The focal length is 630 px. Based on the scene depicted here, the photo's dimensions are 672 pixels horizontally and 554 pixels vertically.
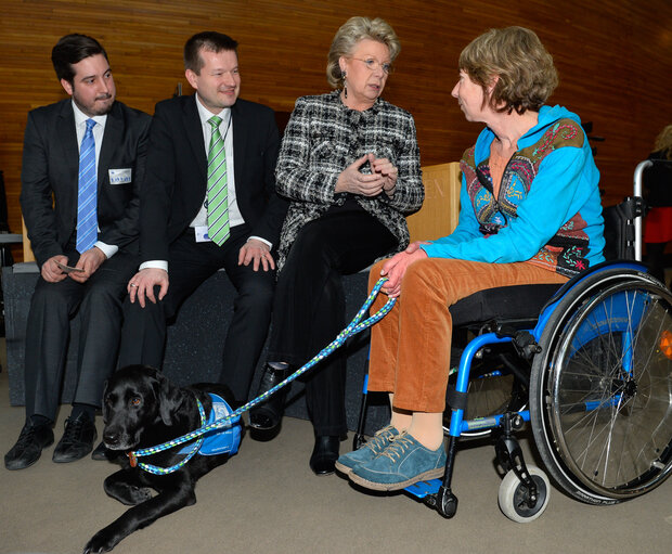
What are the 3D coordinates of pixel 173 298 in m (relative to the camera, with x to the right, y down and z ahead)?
(-0.55, 0.07, 2.14)

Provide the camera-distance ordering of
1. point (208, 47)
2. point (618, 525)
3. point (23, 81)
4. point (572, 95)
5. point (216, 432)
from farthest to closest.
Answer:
1. point (572, 95)
2. point (23, 81)
3. point (208, 47)
4. point (216, 432)
5. point (618, 525)

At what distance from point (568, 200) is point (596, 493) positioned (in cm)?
68

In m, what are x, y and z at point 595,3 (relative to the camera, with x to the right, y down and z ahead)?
(3.15, -3.31, 7.59)

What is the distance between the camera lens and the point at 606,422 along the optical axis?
1512 mm

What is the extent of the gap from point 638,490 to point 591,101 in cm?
717

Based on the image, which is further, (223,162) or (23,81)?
(23,81)

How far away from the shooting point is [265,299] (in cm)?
199

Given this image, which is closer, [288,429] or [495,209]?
[495,209]

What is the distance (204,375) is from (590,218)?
155cm

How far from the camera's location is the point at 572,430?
1519 millimetres

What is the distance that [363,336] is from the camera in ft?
6.70

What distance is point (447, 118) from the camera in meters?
6.41

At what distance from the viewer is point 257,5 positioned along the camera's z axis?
203 inches

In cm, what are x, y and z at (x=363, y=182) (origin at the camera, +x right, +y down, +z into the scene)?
(8, -28, 185)

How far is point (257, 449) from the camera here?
206 cm

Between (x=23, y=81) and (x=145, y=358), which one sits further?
(x=23, y=81)

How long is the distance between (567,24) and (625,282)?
685 centimetres

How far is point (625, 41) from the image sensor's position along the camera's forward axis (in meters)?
8.09

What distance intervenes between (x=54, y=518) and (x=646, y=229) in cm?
455

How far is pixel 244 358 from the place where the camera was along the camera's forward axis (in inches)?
77.5

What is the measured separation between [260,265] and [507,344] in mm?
896

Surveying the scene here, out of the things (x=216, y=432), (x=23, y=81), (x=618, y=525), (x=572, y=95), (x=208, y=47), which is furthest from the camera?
(x=572, y=95)
